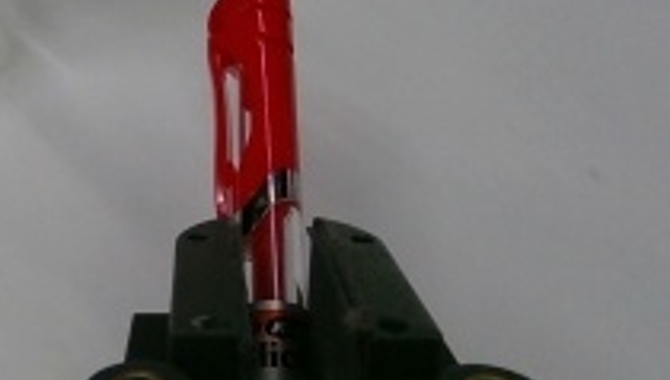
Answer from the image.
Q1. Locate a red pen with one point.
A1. 256,142

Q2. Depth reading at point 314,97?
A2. roughly 7.2 in

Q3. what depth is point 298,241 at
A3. roughly 3.8 in

